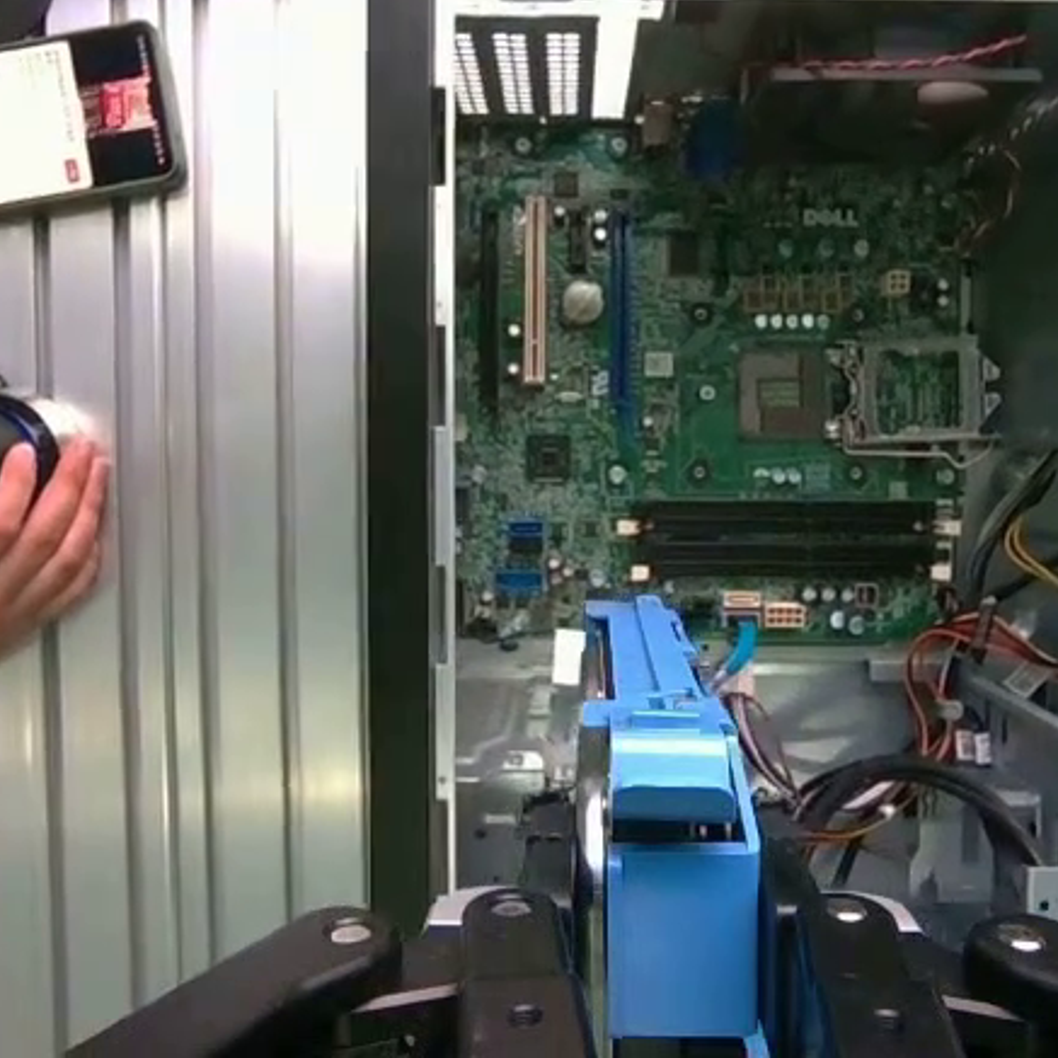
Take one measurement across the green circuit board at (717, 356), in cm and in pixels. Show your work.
Physical span ≈ 21.3 cm
Edges: (708, 628), (724, 183)
Span in the image = √((724 − 708)² + (628 − 183)²) = 445 px
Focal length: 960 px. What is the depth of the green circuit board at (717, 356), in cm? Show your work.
Depth = focal length × physical span ÷ span in the image = 960 × 21.3 ÷ 445 = 46.0 cm
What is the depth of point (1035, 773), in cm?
38.7
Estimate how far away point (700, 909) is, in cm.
13.0
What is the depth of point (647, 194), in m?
0.457
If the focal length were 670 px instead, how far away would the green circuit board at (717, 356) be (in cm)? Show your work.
Depth = focal length × physical span ÷ span in the image = 670 × 21.3 ÷ 445 = 32.1 cm
